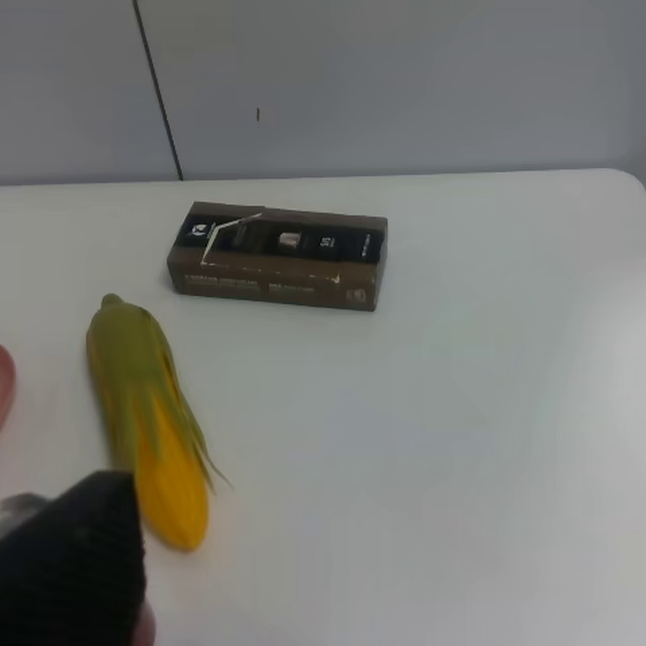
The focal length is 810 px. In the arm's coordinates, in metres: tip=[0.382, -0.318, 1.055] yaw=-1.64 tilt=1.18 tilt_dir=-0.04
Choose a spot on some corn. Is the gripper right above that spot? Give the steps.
Corn: at (154, 429)
Where the gripper would land: below the image
Gap right in the image ≈ -0.168 m
Gap up in the image ≈ 0.232 m
Image right, in the arm's axes = (cos(yaw), sin(yaw)) = (cos(-1.64), sin(-1.64)) = (-0.069, -0.998)
Image up, in the arm's axes = (-sin(yaw), cos(yaw)) = (0.998, -0.069)
Move = gap right * image right + gap up * image up = -0.168 * (-0.069, -0.998) + 0.232 * (0.998, -0.069) = (0.243, 0.152) m
Target = tip + move = (0.382, -0.318) + (0.243, 0.152) = (0.625, -0.166) m
Distance to move = sqrt(0.243^2 + 0.152^2) = 0.287 m
Lined up (within 0.02 m)? 0.287 >= 0.02, so no
